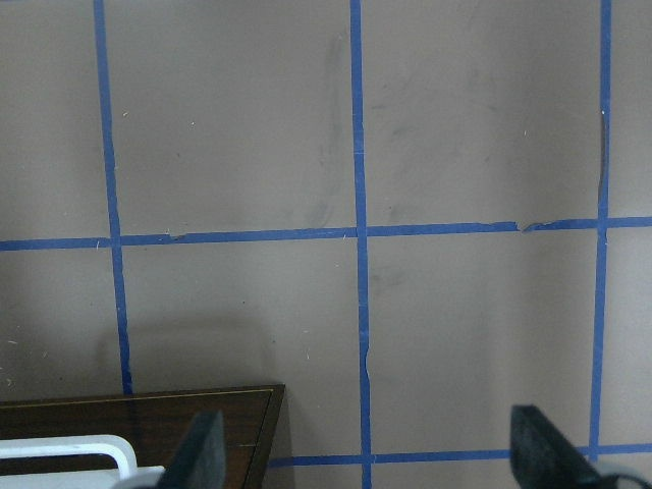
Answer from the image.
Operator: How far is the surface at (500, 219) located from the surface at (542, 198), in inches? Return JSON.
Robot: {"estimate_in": 1.8}
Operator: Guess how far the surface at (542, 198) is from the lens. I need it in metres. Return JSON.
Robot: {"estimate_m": 0.461}
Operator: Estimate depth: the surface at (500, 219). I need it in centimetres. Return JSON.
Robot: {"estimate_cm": 46.4}
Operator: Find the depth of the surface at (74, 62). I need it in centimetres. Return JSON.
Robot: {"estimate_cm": 44.7}
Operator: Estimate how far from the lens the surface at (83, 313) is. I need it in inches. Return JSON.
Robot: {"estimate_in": 18.7}
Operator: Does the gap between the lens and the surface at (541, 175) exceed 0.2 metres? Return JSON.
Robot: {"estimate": true}
